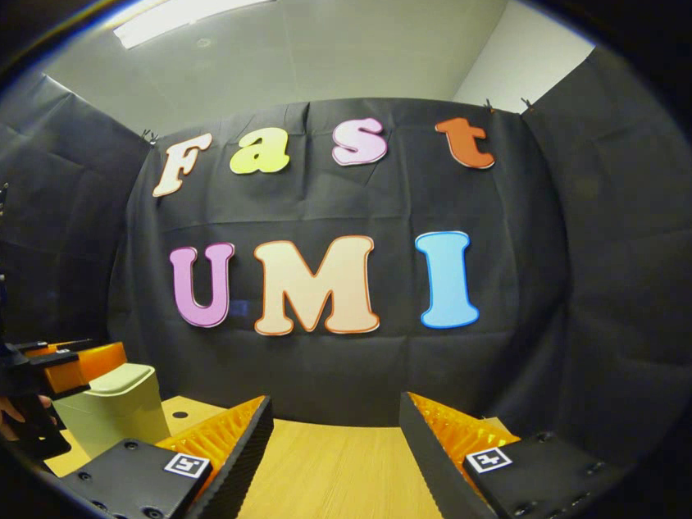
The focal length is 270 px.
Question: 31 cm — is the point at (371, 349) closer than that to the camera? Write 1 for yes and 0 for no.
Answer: 0

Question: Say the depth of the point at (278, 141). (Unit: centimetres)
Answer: 90.1 cm

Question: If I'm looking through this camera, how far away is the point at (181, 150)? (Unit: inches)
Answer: 37.3 in

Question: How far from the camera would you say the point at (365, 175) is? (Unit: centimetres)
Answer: 83.2 cm

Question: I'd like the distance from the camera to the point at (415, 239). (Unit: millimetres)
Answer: 745 mm

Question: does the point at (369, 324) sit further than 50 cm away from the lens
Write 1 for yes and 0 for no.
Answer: 1

